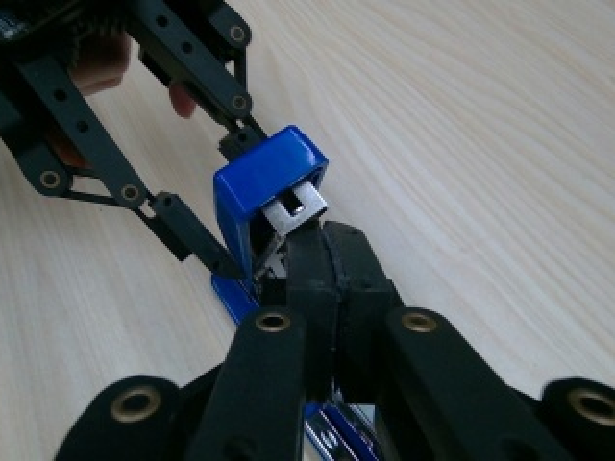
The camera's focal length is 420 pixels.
<question>Between the silver metal magazine @ <293, 206> and the spot at pixel <579, 148>, which is nearer the lens?</question>
<answer>The silver metal magazine @ <293, 206></answer>
<question>I want to know how far the silver metal magazine @ <293, 206> is from the blue cap @ <264, 177>.</question>
<answer>1.4 centimeters</answer>
<question>Work out how far the spot at pixel <275, 367> is from the spot at pixel <200, 135>.</question>
<answer>22.5 centimeters</answer>
<question>In three-dimensional space, how far apart are the spot at pixel <579, 148> and the spot at pixel <614, 194>?</question>
<answer>3.3 centimeters</answer>
<question>Work out how far the blue cap @ <264, 177> is from the camera's viewpoint.</question>
<answer>11.7 centimeters</answer>
<question>Tell me how far into the scene the spot at pixel <200, 135> sits, measured from the camera.</question>
<answer>26.0 centimeters</answer>
<question>Camera distance of the spot at pixel <466, 254>?</question>
<answer>22.4 centimeters</answer>
